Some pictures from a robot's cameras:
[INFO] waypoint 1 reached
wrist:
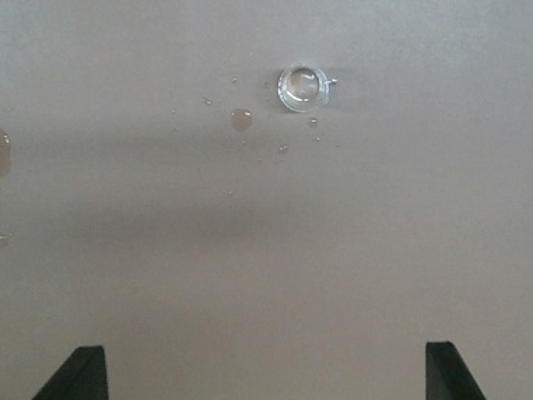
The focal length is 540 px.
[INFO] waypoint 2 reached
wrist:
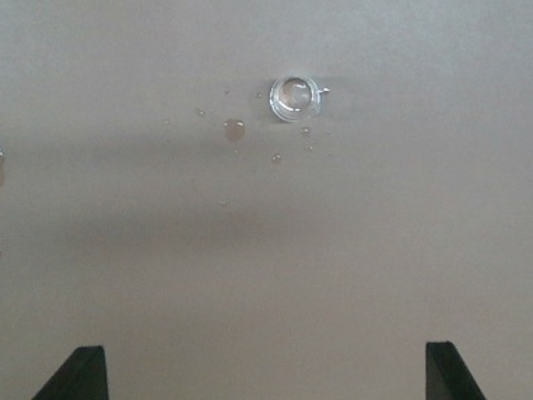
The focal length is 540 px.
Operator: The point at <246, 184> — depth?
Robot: around 62.9 centimetres
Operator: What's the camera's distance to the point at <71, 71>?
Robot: around 60.9 centimetres
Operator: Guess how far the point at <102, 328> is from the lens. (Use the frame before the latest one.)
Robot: around 68.9 centimetres
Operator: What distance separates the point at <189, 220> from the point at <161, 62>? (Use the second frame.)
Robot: around 18.4 centimetres
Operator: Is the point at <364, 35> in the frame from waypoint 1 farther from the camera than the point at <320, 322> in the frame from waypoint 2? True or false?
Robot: false
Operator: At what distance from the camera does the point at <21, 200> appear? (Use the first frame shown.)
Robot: around 65.3 centimetres
